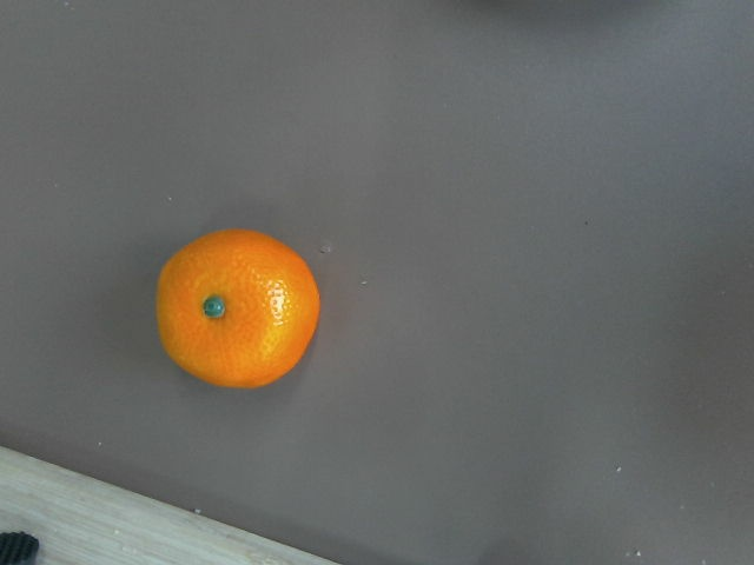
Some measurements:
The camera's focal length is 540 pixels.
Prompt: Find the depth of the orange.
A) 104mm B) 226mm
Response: B)

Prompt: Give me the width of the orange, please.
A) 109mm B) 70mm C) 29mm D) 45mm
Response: B)

